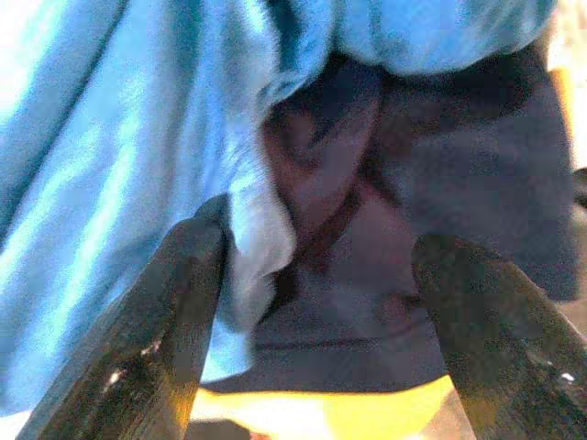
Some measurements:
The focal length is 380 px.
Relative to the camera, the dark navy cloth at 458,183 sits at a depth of 121 mm.
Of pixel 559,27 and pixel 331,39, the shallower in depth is pixel 331,39.
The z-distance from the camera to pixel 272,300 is 117 mm.
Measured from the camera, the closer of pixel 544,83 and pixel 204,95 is pixel 204,95.
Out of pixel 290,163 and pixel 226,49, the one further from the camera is pixel 290,163.
